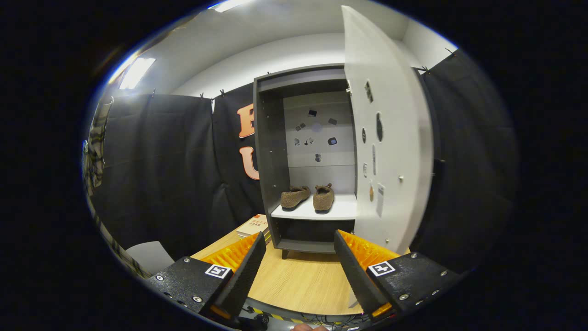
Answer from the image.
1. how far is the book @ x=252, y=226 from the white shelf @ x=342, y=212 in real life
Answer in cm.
About 52.8 cm
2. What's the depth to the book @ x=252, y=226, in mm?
About 782 mm
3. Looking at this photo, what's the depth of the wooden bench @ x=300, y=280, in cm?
About 45.7 cm
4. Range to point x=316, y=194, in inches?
About 23.8 in
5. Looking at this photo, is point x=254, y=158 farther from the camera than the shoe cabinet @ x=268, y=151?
Yep
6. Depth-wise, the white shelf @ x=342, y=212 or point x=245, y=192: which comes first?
The white shelf @ x=342, y=212
